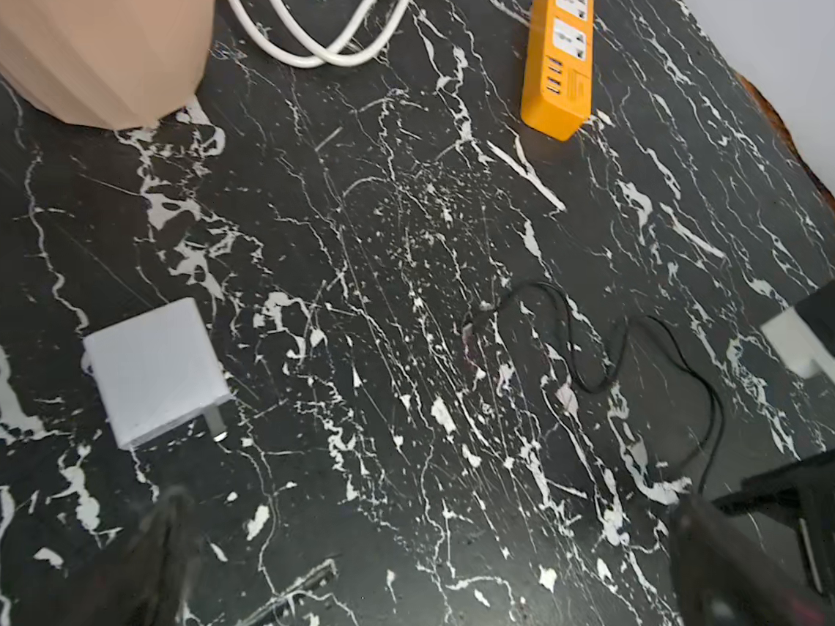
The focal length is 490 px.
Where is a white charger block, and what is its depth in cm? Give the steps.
Position in the image: (160, 377)
Endpoints: (136, 316), (176, 426)
Size in the image = sqrt((176 - 136)**2 + (426 - 316)**2) = 117 px
Physical size ~ 5.3 cm
Depth = focal length * physical size / size in the image = 490 * 5.3 / 117 = 22.2 cm
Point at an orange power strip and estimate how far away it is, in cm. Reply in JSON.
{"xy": [556, 109], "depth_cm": 39.9}
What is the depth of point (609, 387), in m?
0.35
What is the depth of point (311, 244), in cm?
31.0
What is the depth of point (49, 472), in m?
0.23
